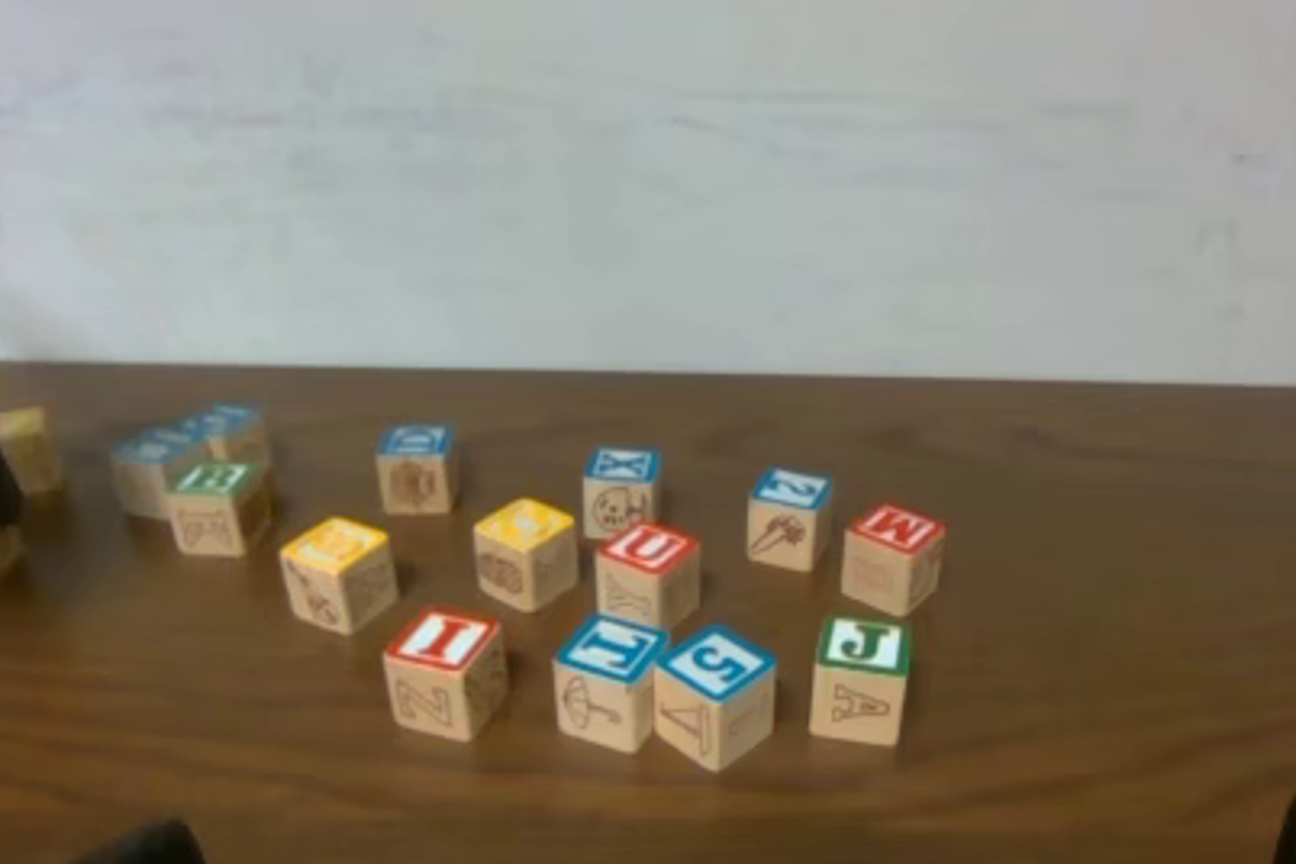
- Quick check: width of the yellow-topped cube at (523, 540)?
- 0.04 m.
